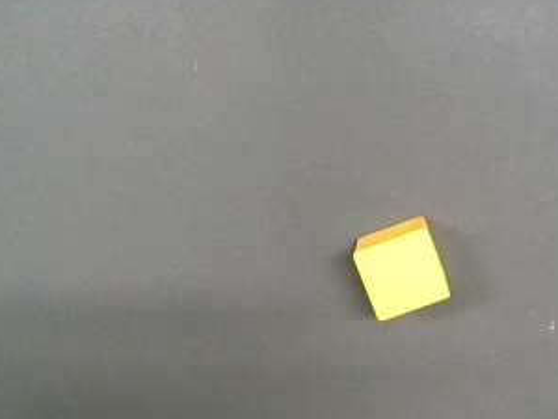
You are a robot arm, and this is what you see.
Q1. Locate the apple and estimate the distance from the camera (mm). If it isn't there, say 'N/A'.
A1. N/A

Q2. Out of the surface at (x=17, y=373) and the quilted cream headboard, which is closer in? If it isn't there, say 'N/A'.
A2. N/A

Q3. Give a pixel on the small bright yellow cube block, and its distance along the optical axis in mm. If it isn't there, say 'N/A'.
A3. (x=398, y=270), 461 millimetres

